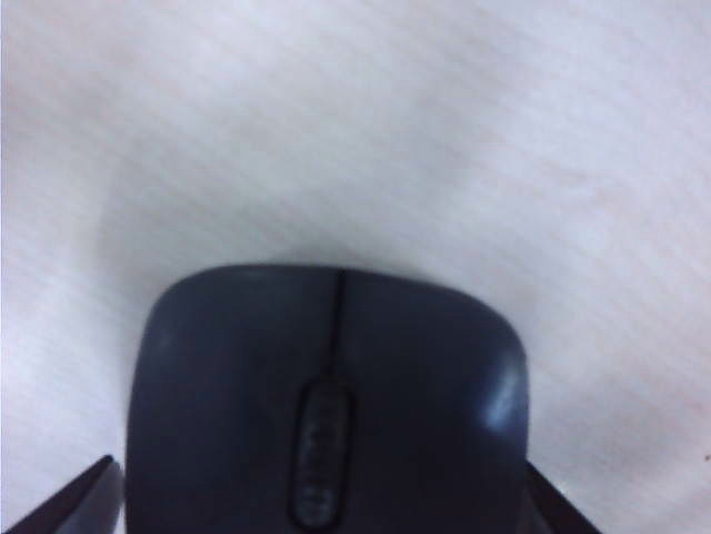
Prompt: Are my fingertips within 3 cm of the black mouse located at (x=323, y=413)?
Response: yes

